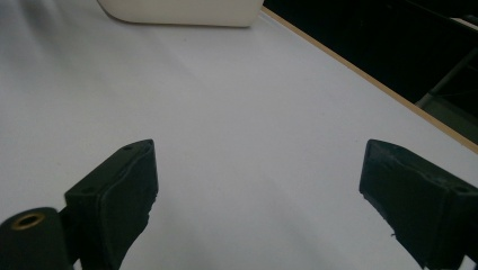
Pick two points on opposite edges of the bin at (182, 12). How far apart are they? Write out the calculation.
Real span: about 22.4 cm
Edges: (108, 13), (258, 13)
Span in pixels = 258 - 108 = 150 px
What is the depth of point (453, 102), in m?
1.374
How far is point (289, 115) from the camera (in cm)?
26.6
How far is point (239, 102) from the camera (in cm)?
25.7
